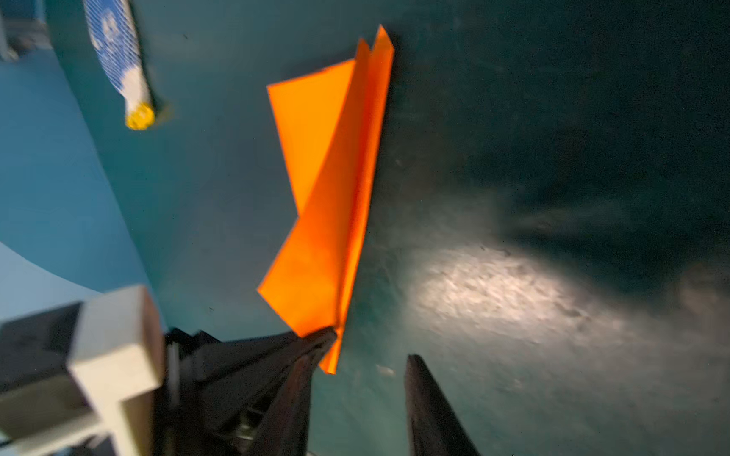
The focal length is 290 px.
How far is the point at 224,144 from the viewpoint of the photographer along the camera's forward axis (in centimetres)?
22.3

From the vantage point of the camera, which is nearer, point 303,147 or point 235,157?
point 303,147

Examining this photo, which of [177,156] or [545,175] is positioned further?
[177,156]

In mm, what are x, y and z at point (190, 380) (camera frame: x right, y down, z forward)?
(-92, 75, 149)

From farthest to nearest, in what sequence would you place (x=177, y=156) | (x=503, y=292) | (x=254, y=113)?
(x=177, y=156)
(x=254, y=113)
(x=503, y=292)

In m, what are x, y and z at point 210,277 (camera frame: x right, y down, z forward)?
(-0.187, 0.055, 0.337)

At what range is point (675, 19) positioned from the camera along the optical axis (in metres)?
0.07

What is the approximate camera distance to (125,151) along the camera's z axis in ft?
1.36

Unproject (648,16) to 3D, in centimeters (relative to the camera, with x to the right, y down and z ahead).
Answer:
(7.3, -5.1, 7.5)

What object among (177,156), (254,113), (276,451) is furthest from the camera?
(177,156)

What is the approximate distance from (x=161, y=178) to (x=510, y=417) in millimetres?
410

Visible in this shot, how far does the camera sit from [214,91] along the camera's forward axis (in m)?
0.21

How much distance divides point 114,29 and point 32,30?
468mm

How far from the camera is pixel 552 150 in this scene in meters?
0.10

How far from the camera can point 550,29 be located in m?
0.09

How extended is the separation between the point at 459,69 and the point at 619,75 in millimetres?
46

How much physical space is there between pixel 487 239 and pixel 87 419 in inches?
6.62

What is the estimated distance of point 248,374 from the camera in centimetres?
15.7

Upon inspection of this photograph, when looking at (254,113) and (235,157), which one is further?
(235,157)

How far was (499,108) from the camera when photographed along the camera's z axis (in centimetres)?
10.1

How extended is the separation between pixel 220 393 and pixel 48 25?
76.9 cm

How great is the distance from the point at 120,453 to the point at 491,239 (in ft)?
0.56

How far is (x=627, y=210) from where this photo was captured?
3.56 inches
